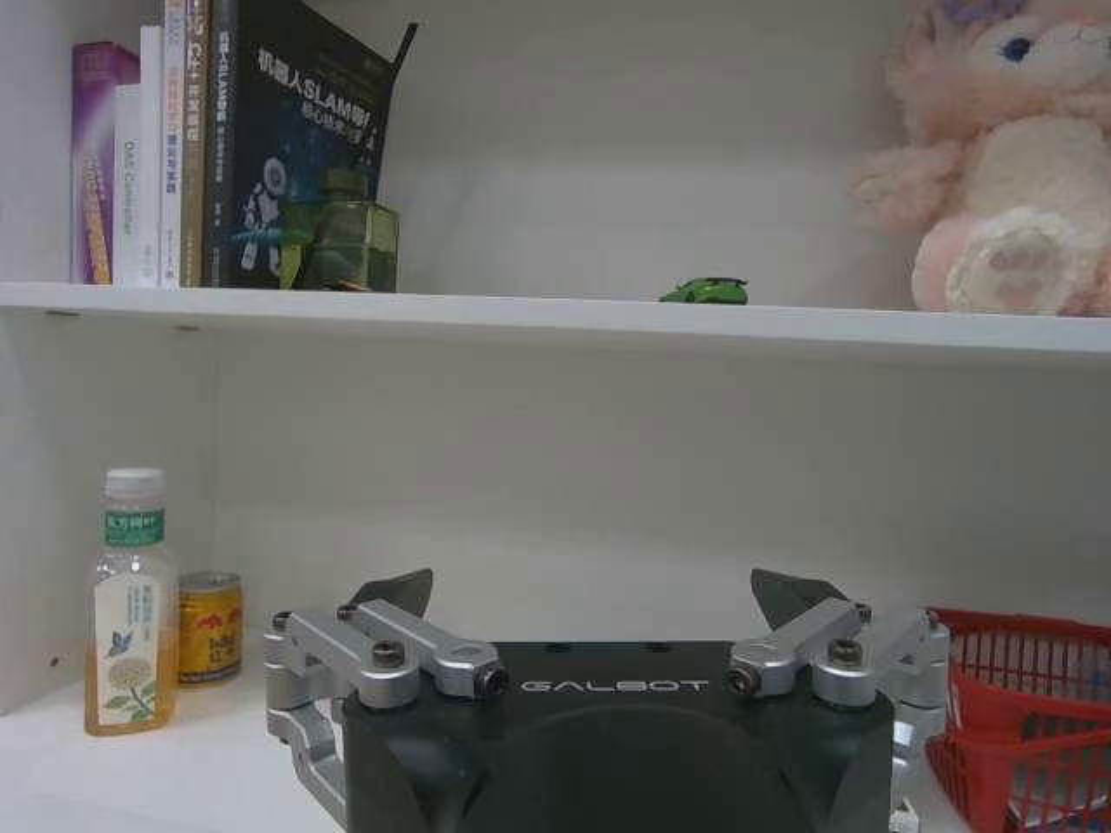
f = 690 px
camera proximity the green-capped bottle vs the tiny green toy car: The tiny green toy car.
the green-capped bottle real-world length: 0.204 m.
